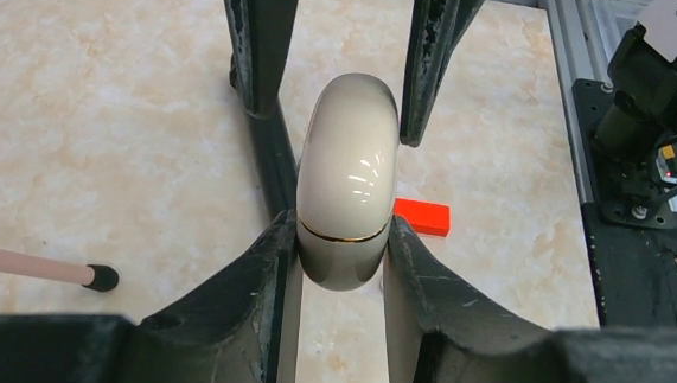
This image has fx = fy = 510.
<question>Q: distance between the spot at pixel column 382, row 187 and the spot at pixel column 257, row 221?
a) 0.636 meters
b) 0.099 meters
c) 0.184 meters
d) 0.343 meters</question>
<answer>d) 0.343 meters</answer>
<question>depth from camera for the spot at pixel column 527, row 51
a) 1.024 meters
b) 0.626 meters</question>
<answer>b) 0.626 meters</answer>
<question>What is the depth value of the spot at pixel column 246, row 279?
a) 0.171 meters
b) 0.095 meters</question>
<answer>b) 0.095 meters</answer>
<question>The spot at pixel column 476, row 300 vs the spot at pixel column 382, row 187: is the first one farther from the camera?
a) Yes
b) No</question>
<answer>b) No</answer>
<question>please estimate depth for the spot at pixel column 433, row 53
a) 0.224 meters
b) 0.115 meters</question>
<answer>b) 0.115 meters</answer>
